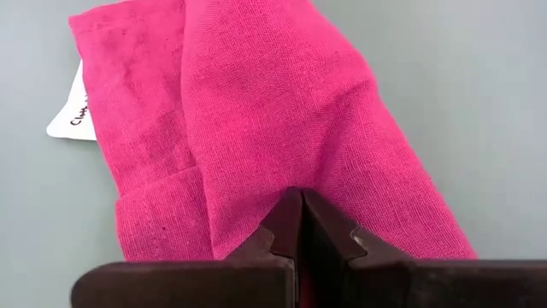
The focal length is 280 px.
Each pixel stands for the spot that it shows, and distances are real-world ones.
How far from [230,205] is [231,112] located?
0.036 meters

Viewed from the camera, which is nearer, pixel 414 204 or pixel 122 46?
pixel 414 204

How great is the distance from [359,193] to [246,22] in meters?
0.079

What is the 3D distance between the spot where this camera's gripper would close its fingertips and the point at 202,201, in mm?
40

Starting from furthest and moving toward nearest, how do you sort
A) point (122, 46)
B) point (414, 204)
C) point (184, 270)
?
point (122, 46) > point (414, 204) > point (184, 270)

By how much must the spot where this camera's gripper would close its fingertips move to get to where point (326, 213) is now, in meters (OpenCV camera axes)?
(0.005, -0.002, -0.026)

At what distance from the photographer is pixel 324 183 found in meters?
0.103

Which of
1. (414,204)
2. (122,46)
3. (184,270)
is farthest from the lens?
(122,46)

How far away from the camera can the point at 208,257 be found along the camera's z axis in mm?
108

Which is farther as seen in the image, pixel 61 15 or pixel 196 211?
pixel 61 15

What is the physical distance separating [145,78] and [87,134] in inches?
1.66

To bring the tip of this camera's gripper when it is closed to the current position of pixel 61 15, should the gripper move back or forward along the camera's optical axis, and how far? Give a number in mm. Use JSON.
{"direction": "forward", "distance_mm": 55}

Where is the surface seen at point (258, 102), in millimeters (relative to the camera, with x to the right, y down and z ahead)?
(-7, -21, 109)

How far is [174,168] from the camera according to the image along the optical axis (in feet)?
0.392

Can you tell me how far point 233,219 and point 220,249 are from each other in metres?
0.012

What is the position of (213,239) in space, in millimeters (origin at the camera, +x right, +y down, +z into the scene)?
(-24, 31, 105)

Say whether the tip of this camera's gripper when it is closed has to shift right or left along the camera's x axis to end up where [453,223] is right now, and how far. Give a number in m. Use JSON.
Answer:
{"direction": "right", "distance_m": 0.050}

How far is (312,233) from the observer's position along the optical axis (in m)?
0.086

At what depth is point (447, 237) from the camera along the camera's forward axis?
9.1 cm

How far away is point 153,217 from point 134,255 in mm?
16

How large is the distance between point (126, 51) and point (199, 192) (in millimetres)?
81

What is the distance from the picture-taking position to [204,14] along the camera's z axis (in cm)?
11.4

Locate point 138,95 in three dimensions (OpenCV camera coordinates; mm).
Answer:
(-64, -29, 129)

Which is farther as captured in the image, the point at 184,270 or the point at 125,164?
the point at 125,164

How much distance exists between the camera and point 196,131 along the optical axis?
0.111 meters

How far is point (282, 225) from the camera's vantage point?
0.075m

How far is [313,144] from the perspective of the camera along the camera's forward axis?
105 mm
